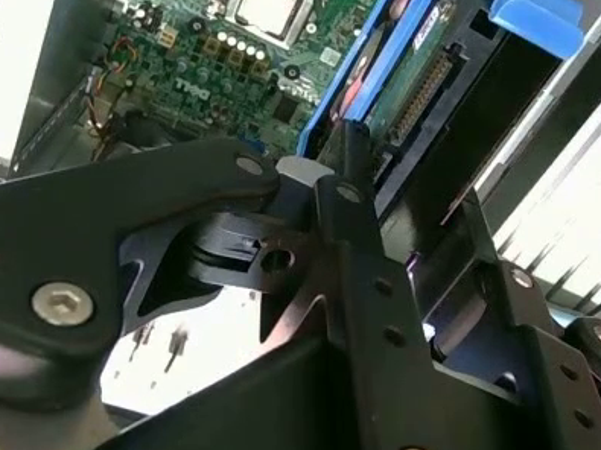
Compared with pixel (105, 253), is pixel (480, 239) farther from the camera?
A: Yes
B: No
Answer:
A
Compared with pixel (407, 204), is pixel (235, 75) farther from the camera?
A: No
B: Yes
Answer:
B
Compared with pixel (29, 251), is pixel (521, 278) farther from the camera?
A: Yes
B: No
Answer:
A
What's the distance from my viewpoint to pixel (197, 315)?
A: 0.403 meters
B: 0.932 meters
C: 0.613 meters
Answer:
C
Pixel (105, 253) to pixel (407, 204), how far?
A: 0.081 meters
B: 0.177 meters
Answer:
A
